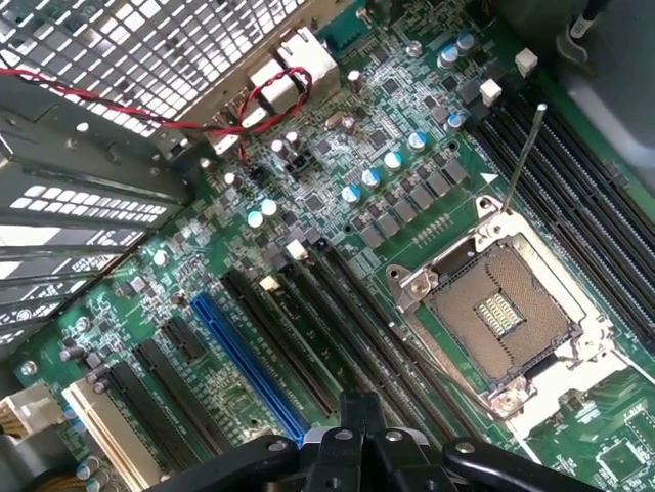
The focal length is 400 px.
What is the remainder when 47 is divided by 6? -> The remainder is 5.
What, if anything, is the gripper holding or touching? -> The gripper does not appear to be holding anything.
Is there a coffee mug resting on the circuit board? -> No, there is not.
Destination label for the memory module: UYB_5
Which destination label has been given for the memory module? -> The destination label for the memory module is UYB_5.
distance the point at (x=171, y=472) and the point at (x=58, y=404)
(in cm) -> 7.7 centimeters
How much is the distance from the empty processor socket seen at (x=501, y=309) to the point at (x=215, y=152) (cm)? -> 16.9 centimeters
Is the point at (x=50, y=412) more remote from the camera than the point at (x=19, y=176)? -> yes
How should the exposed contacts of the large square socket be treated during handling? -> Avoid touching the delicate contacts.
